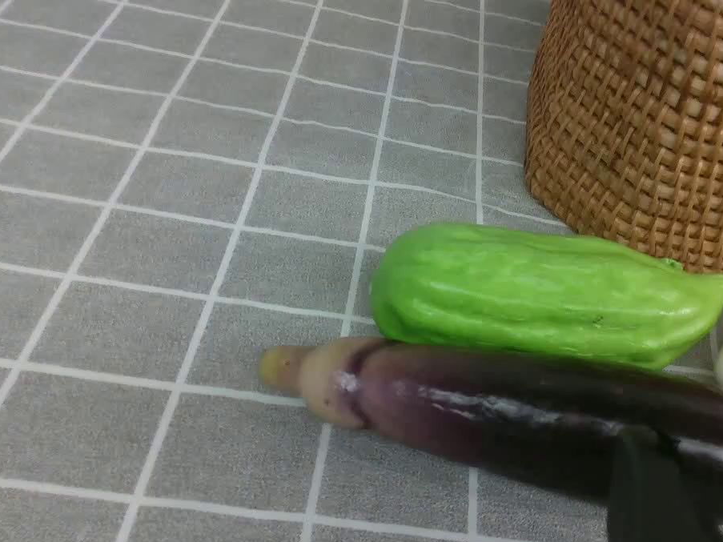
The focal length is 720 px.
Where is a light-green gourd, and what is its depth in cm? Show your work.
Location: (480, 287)
Endpoints: (373, 276), (720, 313)
Apparent span = √((720 − 373)² + (313 − 276)²) = 349 px
Physical span ≈ 12.0 cm
Distance from the camera = focal length × physical span / apparent span = 720 × 12.0 / 349 = 24.8 cm
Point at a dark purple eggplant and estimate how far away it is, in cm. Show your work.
Location: (520, 415)
Endpoints: (513, 478), (532, 356)
Apparent span = √((532 − 513)² + (478 − 356)²) = 123 px
Physical span ≈ 3.6 cm
Distance from the camera = focal length × physical span / apparent span = 720 × 3.6 / 123 = 21.1 cm
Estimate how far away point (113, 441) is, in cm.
22.0
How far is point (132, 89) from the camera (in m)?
0.347
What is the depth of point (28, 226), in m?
0.274
